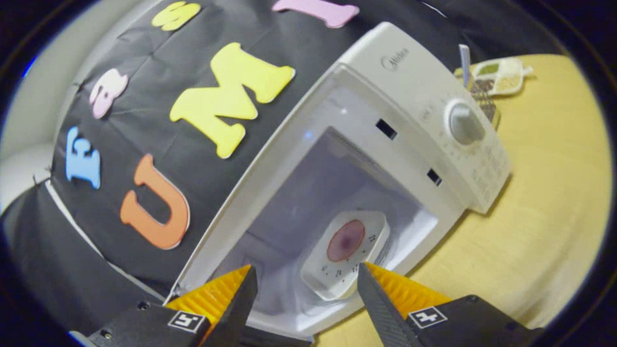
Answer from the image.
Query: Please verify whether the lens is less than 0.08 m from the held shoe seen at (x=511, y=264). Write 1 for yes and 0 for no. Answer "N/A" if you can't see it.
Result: N/A
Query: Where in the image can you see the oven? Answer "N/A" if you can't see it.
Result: (x=399, y=72)
